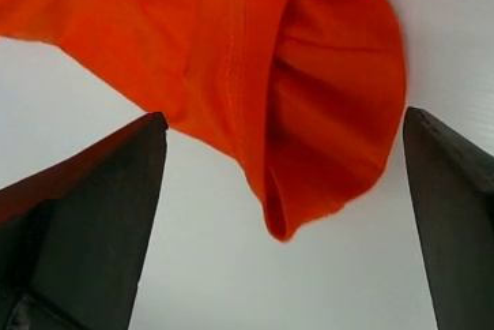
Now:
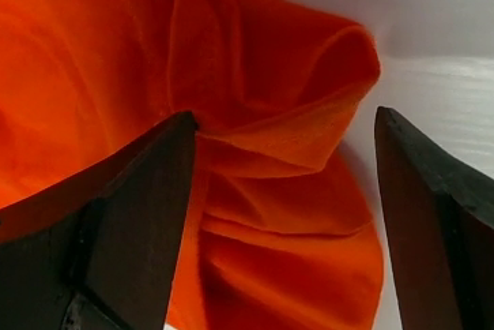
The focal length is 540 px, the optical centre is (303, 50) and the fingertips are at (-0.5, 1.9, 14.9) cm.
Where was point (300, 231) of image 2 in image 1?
[350, 45]
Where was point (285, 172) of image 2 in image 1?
out of view
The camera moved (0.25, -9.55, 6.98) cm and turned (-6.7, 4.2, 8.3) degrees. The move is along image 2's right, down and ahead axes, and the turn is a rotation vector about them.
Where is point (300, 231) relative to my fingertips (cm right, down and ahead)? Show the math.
Same point in image 1: (350, 45)
Lens distortion: small
Without the rotation = (350, 45) rotated by (6.7, -4.2, -8.3) degrees = (305, -22)
Shift in y = -22 - 231 = -253 px
Pixels from centre = -22 - 50 = -72 px
Depth = (focal length * move down - pixels from centre * move ahead) / shift = (540 * (-9.55) - (-72) * 6.98) / (-253) = (-5157 - (-502.56)) / (-253) = -4654.44 / (-253) = 18.4 cm
Right of the camera = (x - centre x) * depth / focal length = (300 - 303) * 18.4 / 540 = -0.1 cm
Down from the camera = (y - centre y) * depth / focal length = (231 - 50) * 18.4 / 540 = 6.2 cm
Offset = (right, down, depth) - fingertips = (-0.1, 6.2, 18.4) - (-0.5, 1.9, 14.9) = (0.4, 4.3, 3.5) cm
Between the fingers? no
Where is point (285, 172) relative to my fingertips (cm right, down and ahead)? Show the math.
Same point in image 1: out of view, so can't triangulate
Depth ~ 17.1 cm
Right of the camera = (x - centre x) * depth / focal length = (285 - 303) * 17.1 / 540 = -0.6 cm
Down from the camera = (y - centre y) * depth / focal length = (172 - 50) * 17.1 / 540 = 3.9 cm
Offset = (right, down, depth) - fingertips = (-0.6, 3.9, 17.1) - (-0.5, 1.9, 14.9) = (-0.1, 2.0, 2.2) cm
Between the fingers? no
